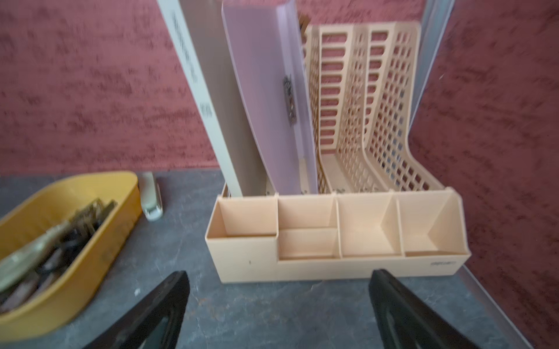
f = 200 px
* **closer to fingertips, the small stapler vs the tall beige lattice file organizer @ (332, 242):** the tall beige lattice file organizer
* **the box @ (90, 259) side relative to gripper (left/right):** left
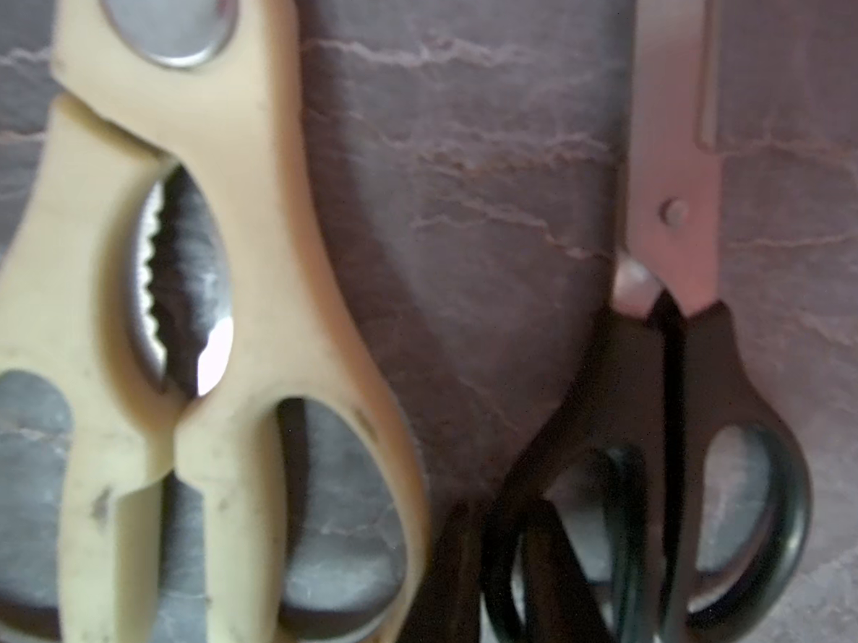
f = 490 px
* **the black-handled scissors @ (674, 222) side relative to gripper (left/right):** right
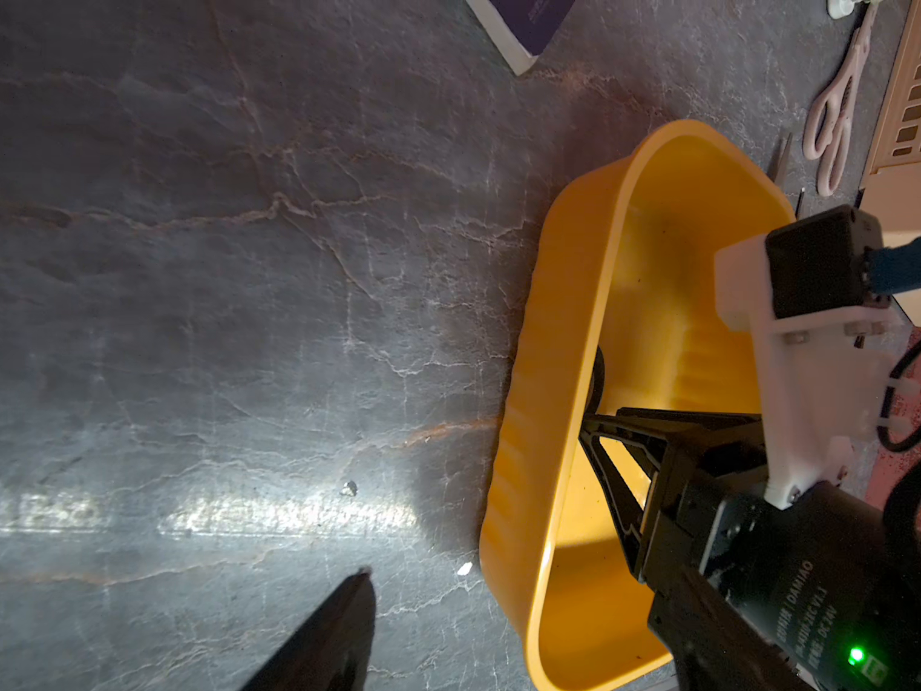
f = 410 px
* **the mustard-yellow storage box @ (574, 315) side relative to gripper (left/right):** right
